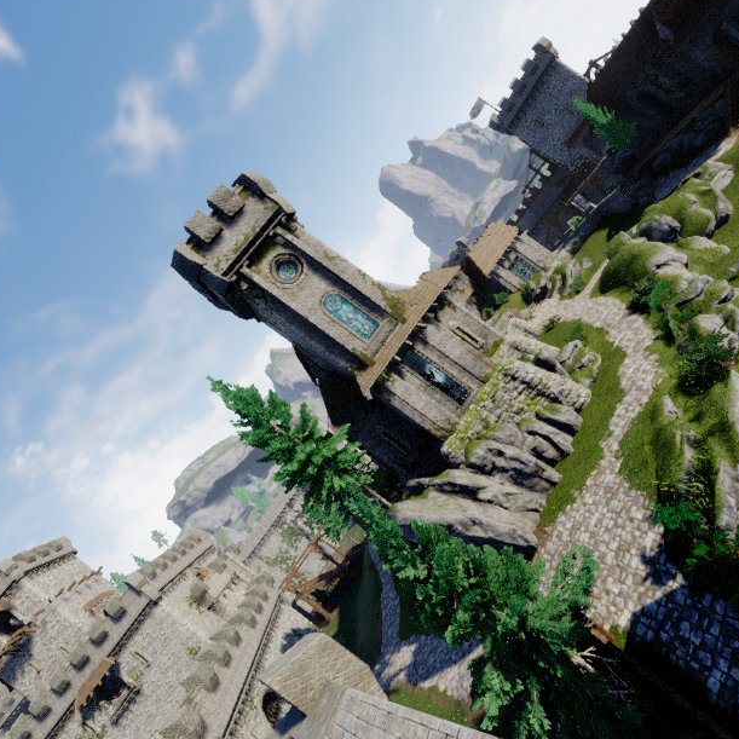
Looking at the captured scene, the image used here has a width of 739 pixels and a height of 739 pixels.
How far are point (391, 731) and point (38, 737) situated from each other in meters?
62.9

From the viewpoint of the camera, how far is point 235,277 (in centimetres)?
2374

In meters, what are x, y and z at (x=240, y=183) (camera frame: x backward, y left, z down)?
(-24.51, 8.20, -11.77)

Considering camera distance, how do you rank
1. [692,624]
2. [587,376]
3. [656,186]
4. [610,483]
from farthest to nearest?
[656,186] → [587,376] → [610,483] → [692,624]

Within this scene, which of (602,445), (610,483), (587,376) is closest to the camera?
(610,483)

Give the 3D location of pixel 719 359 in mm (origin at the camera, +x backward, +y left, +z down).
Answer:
(-15812, -14275, -395)

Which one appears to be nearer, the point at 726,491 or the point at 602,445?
the point at 726,491

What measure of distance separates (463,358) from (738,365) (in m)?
12.4

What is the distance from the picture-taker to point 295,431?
73.5 feet

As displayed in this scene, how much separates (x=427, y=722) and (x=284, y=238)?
79.9ft

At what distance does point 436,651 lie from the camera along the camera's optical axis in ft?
84.8

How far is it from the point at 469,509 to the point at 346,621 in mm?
35867

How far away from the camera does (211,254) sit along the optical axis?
2368 cm

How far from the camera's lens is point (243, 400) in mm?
21778

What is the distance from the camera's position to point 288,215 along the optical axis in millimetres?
24753

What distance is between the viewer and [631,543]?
14.4m

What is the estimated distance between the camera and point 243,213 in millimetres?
24239

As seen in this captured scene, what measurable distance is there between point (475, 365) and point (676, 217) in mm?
19825

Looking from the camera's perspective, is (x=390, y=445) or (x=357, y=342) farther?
(x=390, y=445)

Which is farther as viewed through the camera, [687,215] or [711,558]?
[687,215]

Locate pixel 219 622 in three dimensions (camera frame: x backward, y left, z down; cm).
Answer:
(-4852, 1889, 3178)

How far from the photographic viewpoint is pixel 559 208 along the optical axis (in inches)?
2519

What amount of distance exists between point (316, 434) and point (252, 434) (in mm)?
3885
